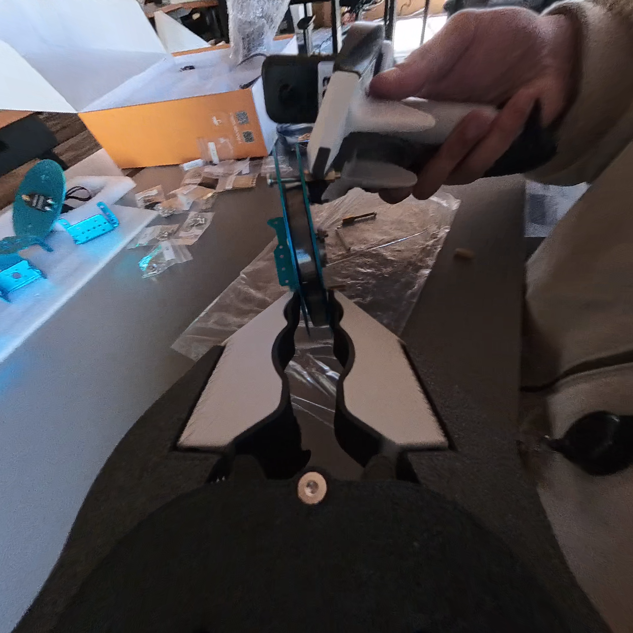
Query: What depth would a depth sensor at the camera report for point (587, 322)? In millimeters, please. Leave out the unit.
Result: 171
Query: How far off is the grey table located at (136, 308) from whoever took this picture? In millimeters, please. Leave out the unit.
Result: 276
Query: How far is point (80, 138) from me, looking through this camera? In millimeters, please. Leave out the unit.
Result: 2709
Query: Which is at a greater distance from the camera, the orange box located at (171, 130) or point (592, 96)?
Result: orange box located at (171, 130)
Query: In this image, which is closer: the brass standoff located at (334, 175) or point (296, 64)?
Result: brass standoff located at (334, 175)
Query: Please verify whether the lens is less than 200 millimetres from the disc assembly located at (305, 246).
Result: yes
